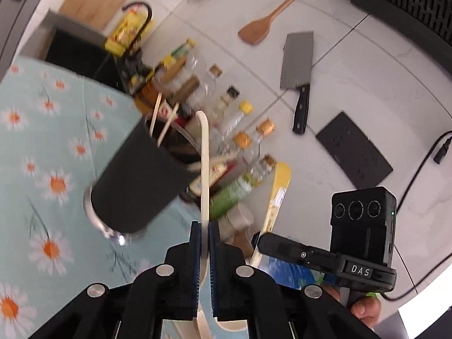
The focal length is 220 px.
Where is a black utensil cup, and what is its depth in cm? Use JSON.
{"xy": [144, 176], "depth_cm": 24.8}
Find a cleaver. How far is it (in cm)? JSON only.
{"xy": [297, 57], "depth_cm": 47.1}
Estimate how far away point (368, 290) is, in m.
0.139
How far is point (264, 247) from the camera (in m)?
0.166
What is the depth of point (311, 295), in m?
0.062
